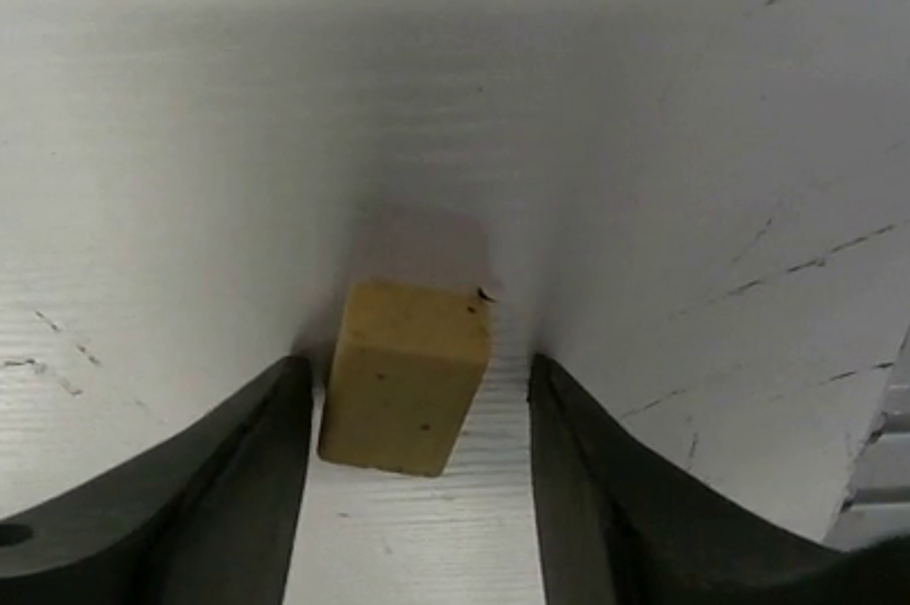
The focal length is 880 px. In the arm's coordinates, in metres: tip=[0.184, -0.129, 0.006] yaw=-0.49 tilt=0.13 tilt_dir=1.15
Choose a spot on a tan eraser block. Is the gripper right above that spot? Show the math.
Tan eraser block: at (413, 346)
Going straight down, the gripper lands at: (418, 377)
Offset right in the image ≈ 0.000 m
Offset up in the image ≈ 0.019 m
Image right, in the arm's axes = (cos(yaw), sin(yaw)) = (cos(-0.49), sin(-0.49)) = (0.882, -0.471)
Image up, in the arm's axes = (-sin(yaw), cos(yaw)) = (0.471, 0.882)
Move = offset right · image right + offset up · image up = 0.000 · (0.882, -0.471) + 0.019 · (0.471, 0.882) = (0.009, 0.017) m
Target = tip + move = (0.184, -0.129) + (0.009, 0.017) = (0.193, -0.112) m
Distance to move = √(0.009² + 0.017²) = 0.019 m
Lined up (within 0.02 m)? 0.019 < 0.02, so yes
